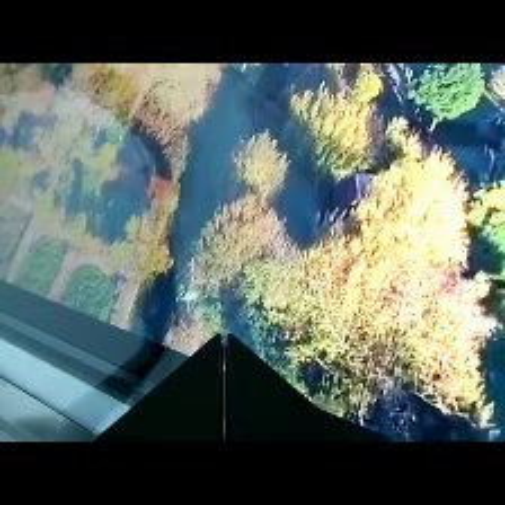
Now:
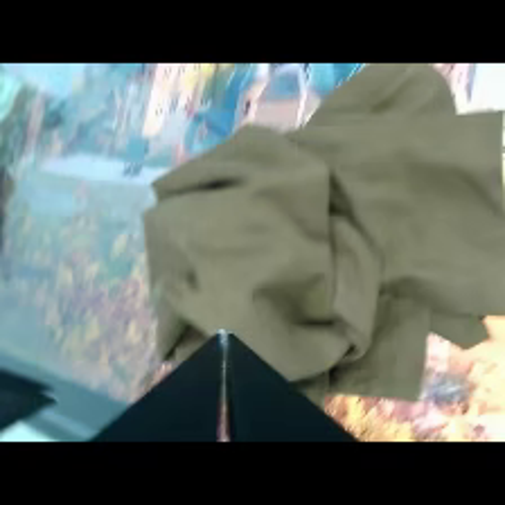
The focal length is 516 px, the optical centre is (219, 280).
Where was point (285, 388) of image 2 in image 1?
on the gripper
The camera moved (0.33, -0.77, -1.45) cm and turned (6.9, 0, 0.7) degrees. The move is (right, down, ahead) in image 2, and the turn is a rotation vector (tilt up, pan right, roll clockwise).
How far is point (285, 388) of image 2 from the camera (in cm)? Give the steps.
Match in image 1: it moves with the camera, so can't triangulate
Depth ≈ 14.9 cm
